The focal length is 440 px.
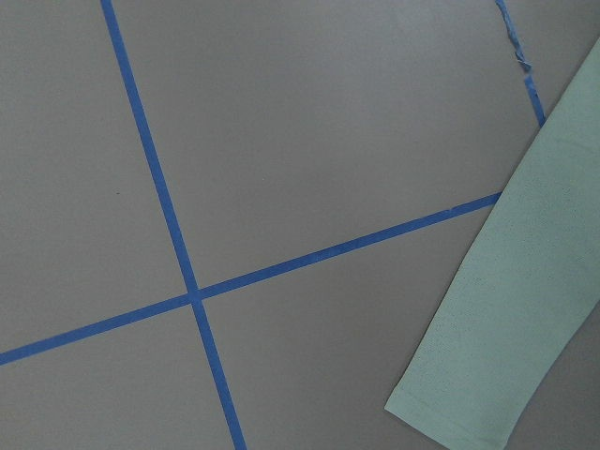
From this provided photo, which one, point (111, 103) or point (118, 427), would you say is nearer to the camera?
point (118, 427)

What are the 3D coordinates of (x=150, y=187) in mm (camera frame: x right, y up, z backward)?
(-142, 38, -412)

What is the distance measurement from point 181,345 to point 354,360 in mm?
164

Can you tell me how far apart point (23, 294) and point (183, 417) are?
181 millimetres

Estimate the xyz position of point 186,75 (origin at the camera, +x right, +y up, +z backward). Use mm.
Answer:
(-112, 149, -426)

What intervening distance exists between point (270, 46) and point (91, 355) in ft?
1.116

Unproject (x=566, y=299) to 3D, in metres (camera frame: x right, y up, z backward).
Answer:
(0.275, -0.075, -0.450)

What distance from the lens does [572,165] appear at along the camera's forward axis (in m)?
0.466

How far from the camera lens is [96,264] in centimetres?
39.9

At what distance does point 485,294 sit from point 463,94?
0.210 meters

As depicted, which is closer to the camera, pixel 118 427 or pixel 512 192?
pixel 118 427

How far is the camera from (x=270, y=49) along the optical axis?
0.439 meters

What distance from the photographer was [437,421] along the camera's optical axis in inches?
16.64

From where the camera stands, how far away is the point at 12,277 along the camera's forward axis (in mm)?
390

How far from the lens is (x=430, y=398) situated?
1.391 feet

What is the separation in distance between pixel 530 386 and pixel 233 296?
0.309 meters

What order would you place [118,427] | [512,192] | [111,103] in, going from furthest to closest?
[512,192] → [111,103] → [118,427]

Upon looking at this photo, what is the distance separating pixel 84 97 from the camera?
412mm

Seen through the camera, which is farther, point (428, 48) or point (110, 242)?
point (428, 48)

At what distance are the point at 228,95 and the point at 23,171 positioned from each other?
7.92 inches

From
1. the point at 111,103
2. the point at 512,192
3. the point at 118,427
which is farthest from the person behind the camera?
the point at 512,192

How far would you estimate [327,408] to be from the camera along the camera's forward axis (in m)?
0.412

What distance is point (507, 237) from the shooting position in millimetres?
449
